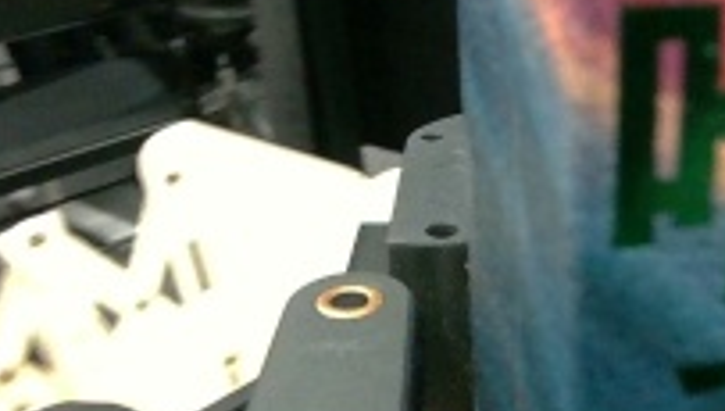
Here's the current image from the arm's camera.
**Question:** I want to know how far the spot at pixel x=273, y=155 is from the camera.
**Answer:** 31.4 centimetres

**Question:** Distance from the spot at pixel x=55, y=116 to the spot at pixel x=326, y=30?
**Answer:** 51.9 centimetres

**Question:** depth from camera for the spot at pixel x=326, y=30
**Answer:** 148.2 centimetres

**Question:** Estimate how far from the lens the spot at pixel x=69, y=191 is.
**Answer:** 202.5 centimetres

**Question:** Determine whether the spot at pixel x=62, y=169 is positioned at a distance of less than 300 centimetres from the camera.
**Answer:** yes

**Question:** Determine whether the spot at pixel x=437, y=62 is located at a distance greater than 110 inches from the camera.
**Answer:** no

